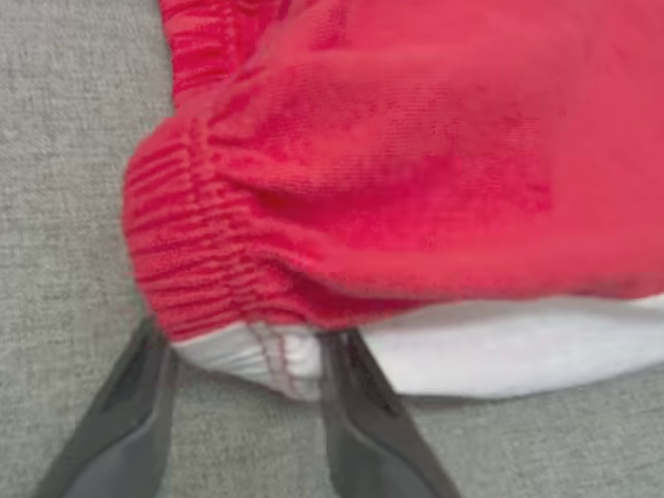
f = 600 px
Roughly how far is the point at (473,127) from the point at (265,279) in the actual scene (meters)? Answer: 0.049 metres
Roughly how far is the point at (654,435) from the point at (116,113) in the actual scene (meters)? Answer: 0.142 metres
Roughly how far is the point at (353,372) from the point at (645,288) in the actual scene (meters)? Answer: 0.080 metres
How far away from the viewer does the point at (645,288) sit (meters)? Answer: 0.141 metres
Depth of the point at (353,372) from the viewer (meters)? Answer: 0.094 metres
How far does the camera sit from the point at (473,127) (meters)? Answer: 0.114 metres
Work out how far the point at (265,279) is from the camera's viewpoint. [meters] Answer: 0.091 metres
